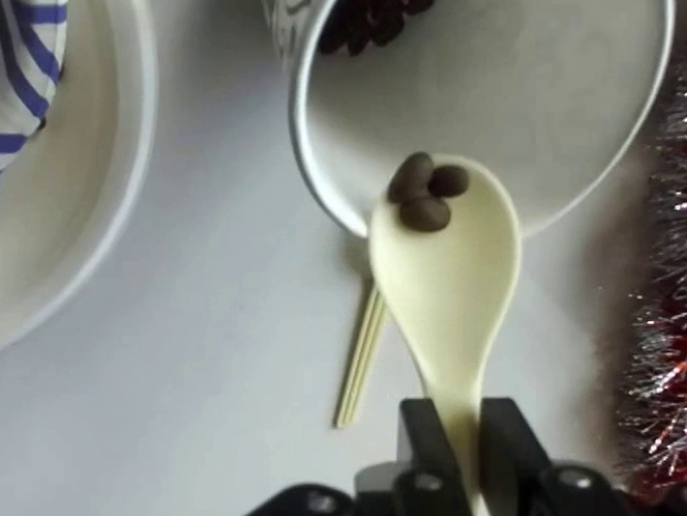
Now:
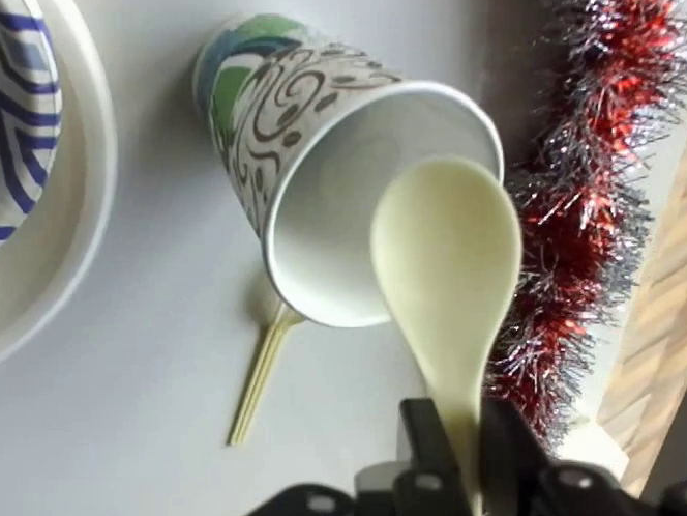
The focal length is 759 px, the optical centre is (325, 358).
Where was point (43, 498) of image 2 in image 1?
[127, 489]
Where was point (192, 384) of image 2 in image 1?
[287, 353]
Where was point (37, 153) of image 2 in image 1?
[39, 30]
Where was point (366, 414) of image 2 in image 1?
[505, 392]
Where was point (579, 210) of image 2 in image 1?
out of view
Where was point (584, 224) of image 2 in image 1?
out of view
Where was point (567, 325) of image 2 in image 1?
out of view
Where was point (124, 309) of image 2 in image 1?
[194, 258]
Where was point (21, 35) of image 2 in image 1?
out of view
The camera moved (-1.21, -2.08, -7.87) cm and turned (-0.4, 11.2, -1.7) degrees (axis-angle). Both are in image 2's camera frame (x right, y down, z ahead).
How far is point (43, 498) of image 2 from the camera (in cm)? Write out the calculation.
Same point in image 1: (127, 489)
Lens distortion: small
Corrected for the turn = (127, 489) rotated by (0.4, -11.2, 1.7) degrees = (-46, 485)
Parallax in x = -46 - 43 = -89 px
Pixels from centre = -46 - 325 = -371 px
Depth = (focal length * move right - pixels from centre * move ahead) / parallax = (759 * (-1.21) - (-371) * (-7.87)) / (-89) = (-918.39 - 2919.77) / (-89) = -3838.16 / (-89) = 43.1 cm
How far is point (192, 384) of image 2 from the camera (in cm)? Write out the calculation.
Same point in image 1: (287, 353)
Lens distortion: small
Corrected for the turn = (287, 353) rotated by (0.4, -11.2, 1.7) degrees = (135, 344)
Parallax in x = 135 - 192 = -57 px
Pixels from centre = 135 - 325 = -190 px
Depth = (focal length * move right - pixels from centre * move ahead) / parallax = (759 * (-1.21) - (-190) * (-7.87)) / (-57) = (-918.39 - 1495.3) / (-57) = -2413.69 / (-57) = 42.3 cm
